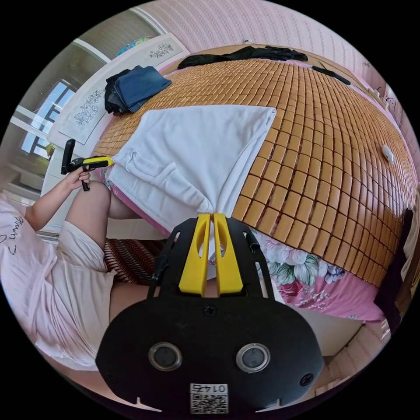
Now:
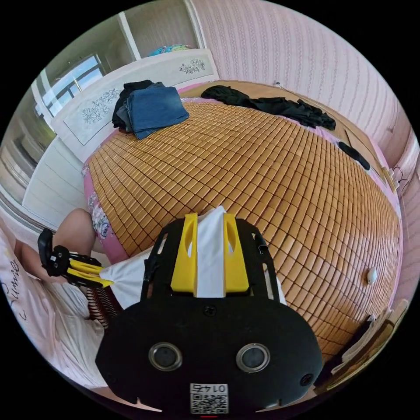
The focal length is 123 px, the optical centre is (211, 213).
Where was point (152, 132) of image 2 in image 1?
[143, 102]
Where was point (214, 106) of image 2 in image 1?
[191, 69]
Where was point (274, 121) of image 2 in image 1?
[246, 62]
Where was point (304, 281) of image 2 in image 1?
[311, 139]
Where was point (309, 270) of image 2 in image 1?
[312, 131]
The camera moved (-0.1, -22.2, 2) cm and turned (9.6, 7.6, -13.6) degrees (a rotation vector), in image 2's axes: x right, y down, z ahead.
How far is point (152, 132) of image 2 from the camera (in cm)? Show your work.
Same point in image 1: (143, 102)
Lens distortion: too large to triangulate
Depth: about 52.8 cm
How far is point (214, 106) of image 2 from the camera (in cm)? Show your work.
Same point in image 1: (191, 69)
Lens distortion: too large to triangulate
Depth: about 58.9 cm
